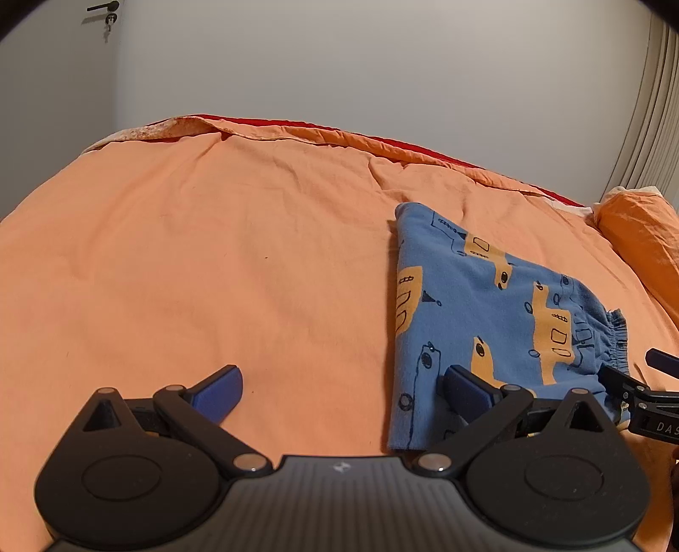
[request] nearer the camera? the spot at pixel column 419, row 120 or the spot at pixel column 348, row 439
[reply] spot at pixel column 348, row 439
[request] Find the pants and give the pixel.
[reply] column 479, row 314
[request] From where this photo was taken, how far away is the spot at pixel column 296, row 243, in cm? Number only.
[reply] 23.8
